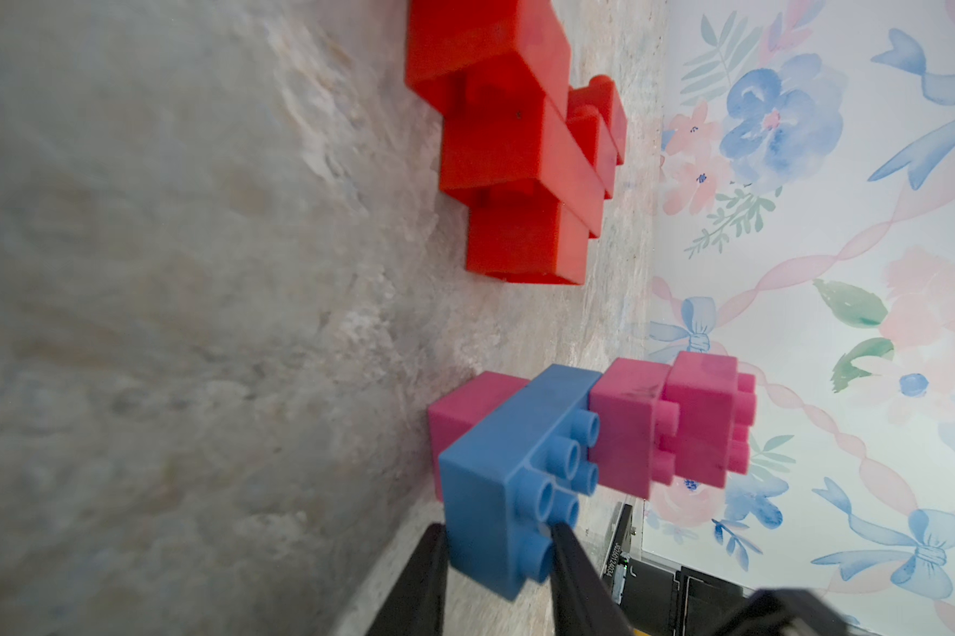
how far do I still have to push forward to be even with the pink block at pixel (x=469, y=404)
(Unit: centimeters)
2.4 centimeters
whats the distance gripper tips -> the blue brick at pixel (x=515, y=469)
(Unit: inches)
1.2 inches
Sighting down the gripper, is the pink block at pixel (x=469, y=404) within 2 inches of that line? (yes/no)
yes
